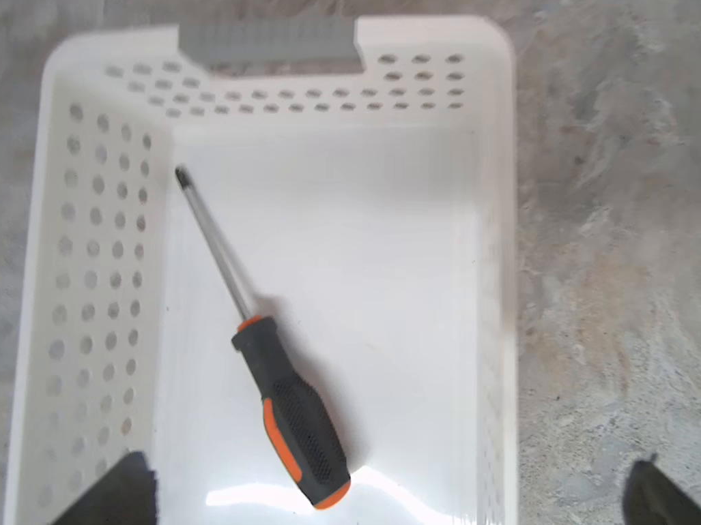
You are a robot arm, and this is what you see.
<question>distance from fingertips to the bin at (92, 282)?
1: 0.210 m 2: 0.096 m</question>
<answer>1</answer>
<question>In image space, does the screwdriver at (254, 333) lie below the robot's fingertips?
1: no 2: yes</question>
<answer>1</answer>
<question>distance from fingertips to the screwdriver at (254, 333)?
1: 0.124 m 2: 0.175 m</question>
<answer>2</answer>
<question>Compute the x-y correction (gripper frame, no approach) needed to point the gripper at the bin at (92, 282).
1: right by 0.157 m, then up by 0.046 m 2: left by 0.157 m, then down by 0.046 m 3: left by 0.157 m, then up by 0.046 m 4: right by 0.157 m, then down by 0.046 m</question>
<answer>2</answer>
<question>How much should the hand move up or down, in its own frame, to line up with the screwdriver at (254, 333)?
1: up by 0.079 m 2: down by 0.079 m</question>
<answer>2</answer>
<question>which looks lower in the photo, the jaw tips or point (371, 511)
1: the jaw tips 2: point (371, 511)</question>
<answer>2</answer>
